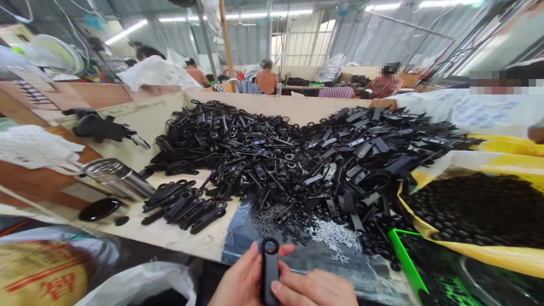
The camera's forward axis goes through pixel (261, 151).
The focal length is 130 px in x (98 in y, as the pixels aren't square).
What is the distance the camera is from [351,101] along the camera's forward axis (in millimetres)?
491

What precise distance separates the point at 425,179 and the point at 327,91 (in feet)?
7.758

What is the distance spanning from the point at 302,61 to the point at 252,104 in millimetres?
2885

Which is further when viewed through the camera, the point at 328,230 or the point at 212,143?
the point at 212,143

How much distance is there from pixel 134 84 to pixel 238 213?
77.7cm

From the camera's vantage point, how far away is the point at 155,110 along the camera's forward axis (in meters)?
0.477

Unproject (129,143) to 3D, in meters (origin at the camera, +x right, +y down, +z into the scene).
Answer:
(-0.423, -0.035, 0.429)

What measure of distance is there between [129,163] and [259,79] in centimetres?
232.0

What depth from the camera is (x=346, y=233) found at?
32.2 centimetres

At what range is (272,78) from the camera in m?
2.085

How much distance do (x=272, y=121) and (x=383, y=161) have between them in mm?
410

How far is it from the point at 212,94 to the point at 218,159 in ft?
1.196

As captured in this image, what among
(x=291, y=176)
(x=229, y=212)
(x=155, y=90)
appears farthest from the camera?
(x=155, y=90)

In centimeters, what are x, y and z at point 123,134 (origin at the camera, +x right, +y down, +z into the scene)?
(-38.0, -6.4, 36.8)

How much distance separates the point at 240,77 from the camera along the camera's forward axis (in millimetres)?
2590

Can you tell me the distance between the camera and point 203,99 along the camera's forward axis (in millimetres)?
563

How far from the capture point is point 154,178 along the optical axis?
0.478 m

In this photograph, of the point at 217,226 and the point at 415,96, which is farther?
the point at 415,96

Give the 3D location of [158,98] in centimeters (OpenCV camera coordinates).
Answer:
(-37.1, -25.5, 48.2)

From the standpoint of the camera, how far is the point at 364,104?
0.488 metres

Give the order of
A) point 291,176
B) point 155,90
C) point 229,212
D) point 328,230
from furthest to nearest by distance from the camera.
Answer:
point 155,90 → point 291,176 → point 229,212 → point 328,230

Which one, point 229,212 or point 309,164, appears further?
point 309,164

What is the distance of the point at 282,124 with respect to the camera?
574 millimetres
